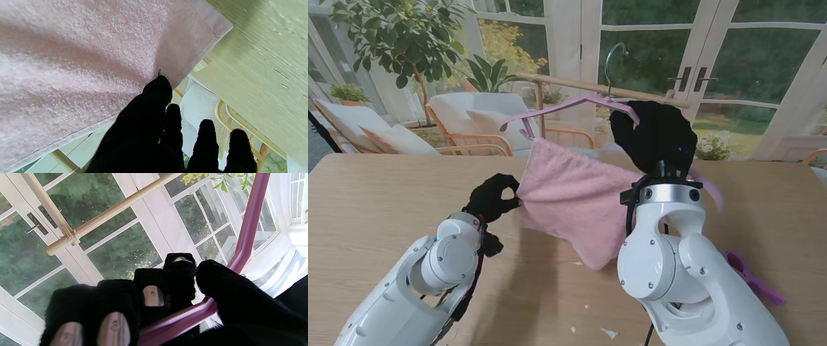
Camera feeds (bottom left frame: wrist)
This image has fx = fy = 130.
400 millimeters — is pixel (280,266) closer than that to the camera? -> No
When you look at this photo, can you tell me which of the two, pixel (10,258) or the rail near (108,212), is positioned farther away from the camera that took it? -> Pixel (10,258)
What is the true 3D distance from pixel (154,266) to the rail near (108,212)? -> 321 millimeters
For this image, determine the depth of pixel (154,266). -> 519 millimeters
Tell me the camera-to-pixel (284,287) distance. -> 657 millimeters
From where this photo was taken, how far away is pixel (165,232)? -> 500 millimeters
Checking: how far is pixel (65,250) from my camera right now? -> 448 millimeters
